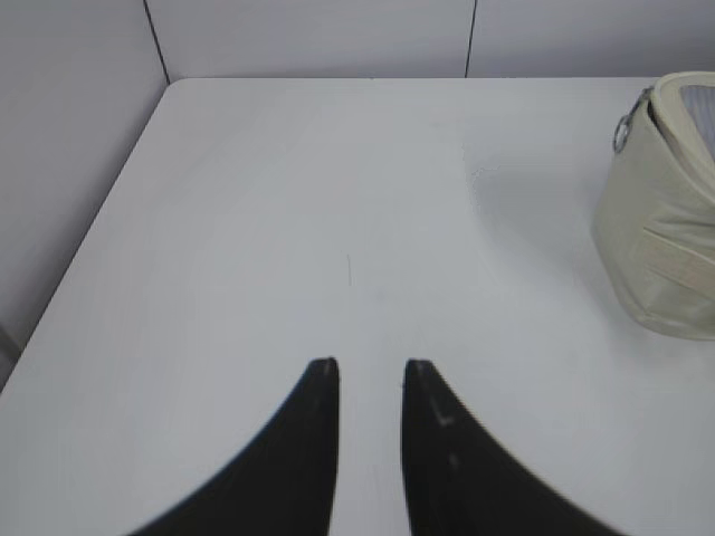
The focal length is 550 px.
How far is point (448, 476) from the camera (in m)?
0.075
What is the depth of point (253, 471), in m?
0.076
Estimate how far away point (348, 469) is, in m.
0.347
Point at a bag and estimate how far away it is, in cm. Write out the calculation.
Pixel: (658, 223)
Opposite edges: (653, 85), (653, 331)
Size in pixels = 331 - 85 = 246 px
Physical size ≈ 18.0 cm
Depth = focal length * physical size / size in pixels = 550 * 18.0 / 246 = 40.2 cm
